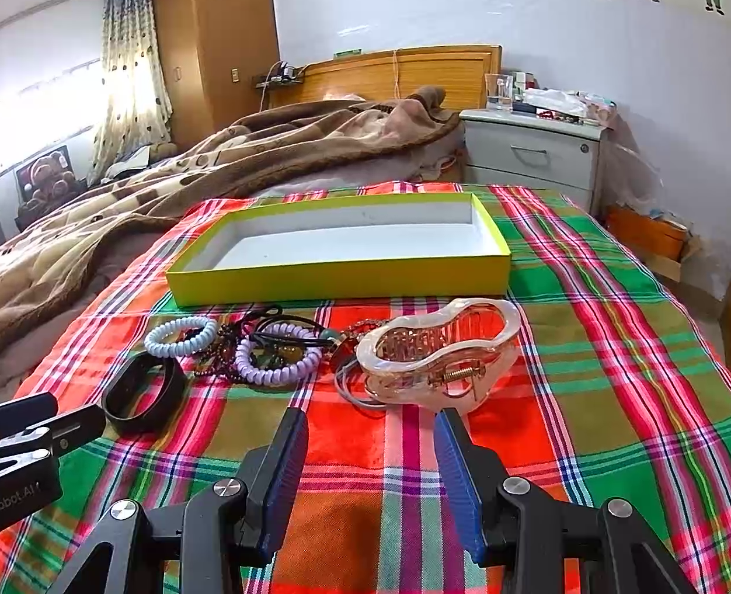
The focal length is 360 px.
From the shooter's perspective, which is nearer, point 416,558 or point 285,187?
point 416,558

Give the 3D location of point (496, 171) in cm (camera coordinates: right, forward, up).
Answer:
(36.8, 93.0, 36.1)

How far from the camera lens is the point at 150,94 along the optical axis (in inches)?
77.36

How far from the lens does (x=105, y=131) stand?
1787 mm

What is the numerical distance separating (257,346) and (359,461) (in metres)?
0.107

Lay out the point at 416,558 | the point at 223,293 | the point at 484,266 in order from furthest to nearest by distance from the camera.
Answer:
1. the point at 223,293
2. the point at 484,266
3. the point at 416,558

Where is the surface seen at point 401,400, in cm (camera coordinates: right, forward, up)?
(1.8, 17.4, -5.1)

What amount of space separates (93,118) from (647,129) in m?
3.075

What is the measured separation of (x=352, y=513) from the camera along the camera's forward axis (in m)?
0.129

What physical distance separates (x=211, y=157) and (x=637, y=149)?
4.913 ft

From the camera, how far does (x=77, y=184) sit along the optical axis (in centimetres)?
158.9

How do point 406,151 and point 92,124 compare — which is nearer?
point 406,151

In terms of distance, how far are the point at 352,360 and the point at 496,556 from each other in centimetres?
15.7

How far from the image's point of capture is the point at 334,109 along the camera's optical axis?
54.66 inches

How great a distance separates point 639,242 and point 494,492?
1.198 metres

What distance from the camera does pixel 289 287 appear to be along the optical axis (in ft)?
0.883

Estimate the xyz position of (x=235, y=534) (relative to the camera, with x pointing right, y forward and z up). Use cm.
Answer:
(-2.9, 6.2, -5.1)

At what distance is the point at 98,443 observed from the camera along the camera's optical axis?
161mm

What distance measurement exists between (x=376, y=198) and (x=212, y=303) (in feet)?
0.665

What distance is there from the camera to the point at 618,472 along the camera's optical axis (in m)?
0.125

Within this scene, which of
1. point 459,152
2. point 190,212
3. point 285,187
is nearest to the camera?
point 190,212

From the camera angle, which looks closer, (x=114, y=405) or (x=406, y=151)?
(x=114, y=405)

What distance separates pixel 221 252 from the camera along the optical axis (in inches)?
14.31
